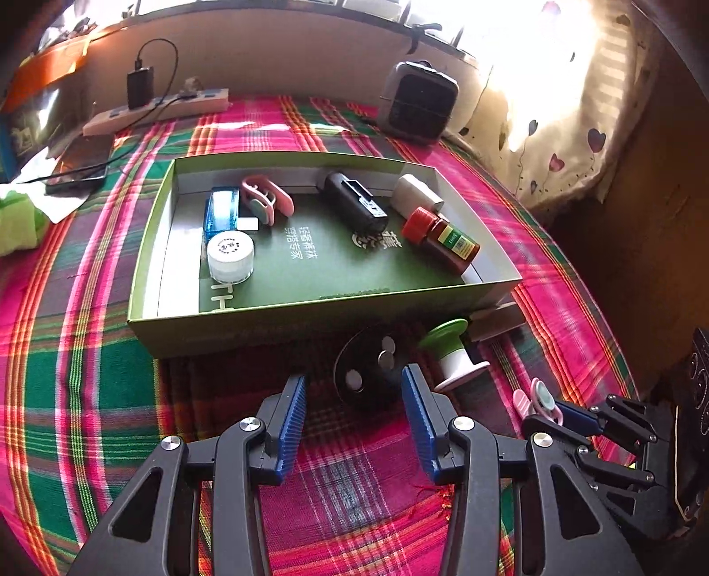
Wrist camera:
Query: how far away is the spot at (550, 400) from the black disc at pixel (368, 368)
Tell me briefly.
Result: Around 5.0 inches, point to point.
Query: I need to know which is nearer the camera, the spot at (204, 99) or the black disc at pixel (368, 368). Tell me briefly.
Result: The black disc at pixel (368, 368), I think.
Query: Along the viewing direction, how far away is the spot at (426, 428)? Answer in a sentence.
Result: I'd estimate 3.0 inches.
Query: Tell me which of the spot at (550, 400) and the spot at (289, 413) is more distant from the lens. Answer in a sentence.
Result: The spot at (550, 400) is the farther one.
